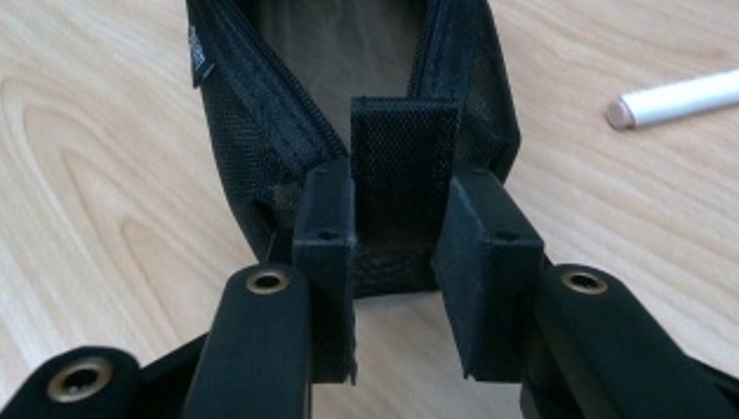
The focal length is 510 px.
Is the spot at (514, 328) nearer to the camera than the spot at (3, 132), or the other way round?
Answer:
The spot at (514, 328)
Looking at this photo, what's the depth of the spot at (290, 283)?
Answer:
2.8 inches
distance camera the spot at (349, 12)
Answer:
9.5 inches
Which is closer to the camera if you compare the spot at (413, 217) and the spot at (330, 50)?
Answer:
The spot at (413, 217)
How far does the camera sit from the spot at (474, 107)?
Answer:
4.1 inches
